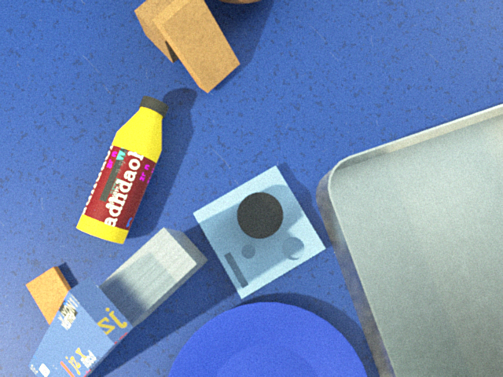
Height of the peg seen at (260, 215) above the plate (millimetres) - 22 millimeters
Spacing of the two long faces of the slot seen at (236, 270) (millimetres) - 8 millimeters
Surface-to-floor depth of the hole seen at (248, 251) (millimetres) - 6 millimeters
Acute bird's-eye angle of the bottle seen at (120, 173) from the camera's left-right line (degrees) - 70 degrees
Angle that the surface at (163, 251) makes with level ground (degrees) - 0 degrees
